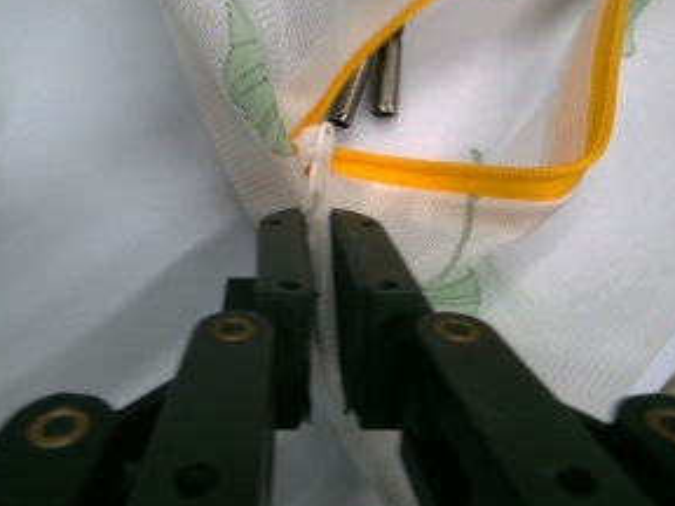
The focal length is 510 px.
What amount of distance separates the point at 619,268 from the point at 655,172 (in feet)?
0.125

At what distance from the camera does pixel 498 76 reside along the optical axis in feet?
0.489

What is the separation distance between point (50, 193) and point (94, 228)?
0.013 meters

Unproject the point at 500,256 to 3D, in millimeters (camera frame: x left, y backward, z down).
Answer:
(-38, -125, 1)

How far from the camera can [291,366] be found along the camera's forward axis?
0.244ft

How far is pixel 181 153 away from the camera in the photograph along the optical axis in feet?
0.390

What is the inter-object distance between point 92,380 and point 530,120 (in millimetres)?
129

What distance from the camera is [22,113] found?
110 mm

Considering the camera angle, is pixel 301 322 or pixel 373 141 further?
pixel 373 141

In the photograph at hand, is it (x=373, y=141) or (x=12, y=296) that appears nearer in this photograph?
(x=12, y=296)

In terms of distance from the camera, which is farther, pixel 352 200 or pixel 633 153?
pixel 633 153

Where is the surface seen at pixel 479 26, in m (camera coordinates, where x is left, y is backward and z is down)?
(-0.040, -0.149, -0.064)

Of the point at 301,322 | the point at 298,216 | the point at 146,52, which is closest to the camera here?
the point at 301,322

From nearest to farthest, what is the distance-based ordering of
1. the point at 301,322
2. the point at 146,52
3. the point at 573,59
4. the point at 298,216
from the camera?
the point at 301,322 < the point at 298,216 < the point at 146,52 < the point at 573,59

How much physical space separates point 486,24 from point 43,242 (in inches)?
5.19

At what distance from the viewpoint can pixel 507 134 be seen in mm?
142

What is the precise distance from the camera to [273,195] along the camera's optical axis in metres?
0.102

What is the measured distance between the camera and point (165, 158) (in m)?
0.118

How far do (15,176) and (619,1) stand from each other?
167 mm

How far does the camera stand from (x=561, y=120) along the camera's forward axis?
14.4 centimetres

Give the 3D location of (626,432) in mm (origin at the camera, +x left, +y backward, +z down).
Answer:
(-30, -56, 19)

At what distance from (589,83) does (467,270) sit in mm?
66

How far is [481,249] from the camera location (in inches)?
4.83
